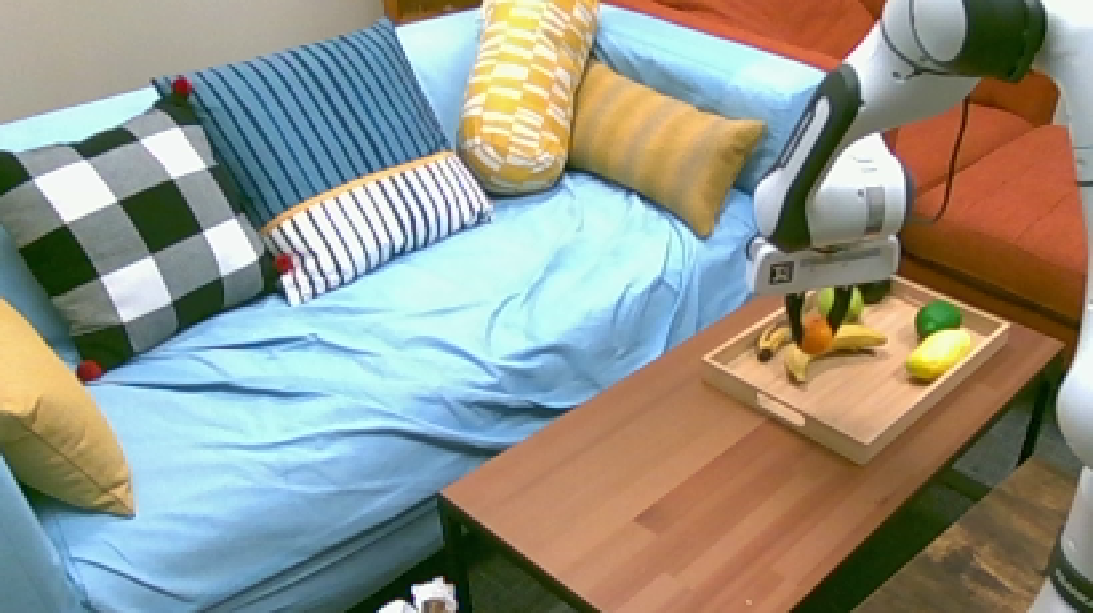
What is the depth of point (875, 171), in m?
1.17
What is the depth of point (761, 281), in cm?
133.6
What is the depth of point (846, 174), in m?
1.16
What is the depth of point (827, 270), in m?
1.35
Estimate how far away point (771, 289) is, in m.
1.35
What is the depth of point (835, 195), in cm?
115.0
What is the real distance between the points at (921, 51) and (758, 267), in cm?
41.2
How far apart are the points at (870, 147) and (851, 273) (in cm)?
21.7
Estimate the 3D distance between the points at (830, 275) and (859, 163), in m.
0.21
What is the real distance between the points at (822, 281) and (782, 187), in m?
0.25
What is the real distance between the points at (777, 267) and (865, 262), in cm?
11.9
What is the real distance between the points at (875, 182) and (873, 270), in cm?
22.5
